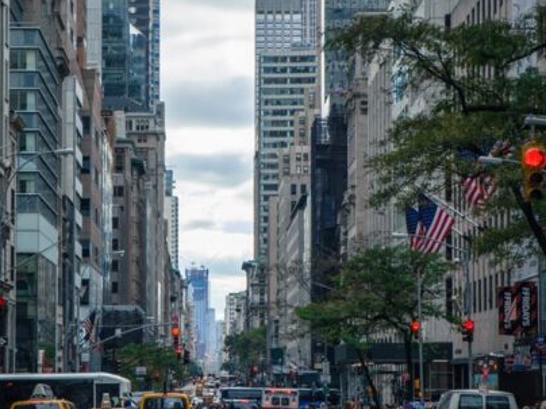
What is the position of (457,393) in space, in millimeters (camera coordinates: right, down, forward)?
(4892, 5025, 45678)

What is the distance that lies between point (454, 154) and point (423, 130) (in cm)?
200

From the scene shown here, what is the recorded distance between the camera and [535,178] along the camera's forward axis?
29.2 metres

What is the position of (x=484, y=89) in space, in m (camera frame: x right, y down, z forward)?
(5.50, -2.99, 44.78)

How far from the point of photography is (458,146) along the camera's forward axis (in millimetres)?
48744

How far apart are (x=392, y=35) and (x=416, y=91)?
2511mm

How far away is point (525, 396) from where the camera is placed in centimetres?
7186

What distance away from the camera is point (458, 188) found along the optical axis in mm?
58968

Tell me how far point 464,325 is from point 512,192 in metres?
17.6

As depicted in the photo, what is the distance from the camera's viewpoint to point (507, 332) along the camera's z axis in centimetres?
7491

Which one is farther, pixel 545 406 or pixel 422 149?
pixel 422 149

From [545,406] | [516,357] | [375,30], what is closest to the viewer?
[545,406]

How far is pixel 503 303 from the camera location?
77.7 metres

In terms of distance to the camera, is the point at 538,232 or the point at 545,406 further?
the point at 538,232

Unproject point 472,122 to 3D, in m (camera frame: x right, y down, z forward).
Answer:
(5.39, -2.23, 46.53)

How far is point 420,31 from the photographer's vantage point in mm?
44537

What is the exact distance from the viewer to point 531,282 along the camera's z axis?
244 ft

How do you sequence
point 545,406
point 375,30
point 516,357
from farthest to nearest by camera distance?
1. point 516,357
2. point 375,30
3. point 545,406

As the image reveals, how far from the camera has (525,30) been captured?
46.7 meters

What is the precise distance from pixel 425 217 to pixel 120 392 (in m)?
15.9

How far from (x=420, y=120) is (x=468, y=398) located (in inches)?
334

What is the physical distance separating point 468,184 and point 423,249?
655 inches
